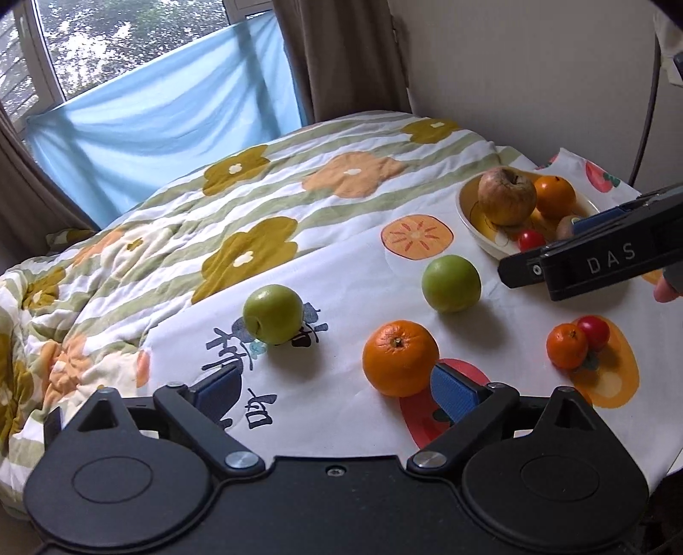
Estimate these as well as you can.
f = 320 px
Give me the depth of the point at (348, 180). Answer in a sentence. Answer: Looking through the camera, the point at (348, 180) is about 83.8 cm away.
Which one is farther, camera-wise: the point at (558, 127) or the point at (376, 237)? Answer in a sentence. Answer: Between the point at (558, 127) and the point at (376, 237), the object deeper in the scene is the point at (558, 127).
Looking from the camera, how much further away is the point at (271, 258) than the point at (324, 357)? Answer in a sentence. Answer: Taking the point at (324, 357) as the reference, the point at (271, 258) is farther away by 38.7 cm.
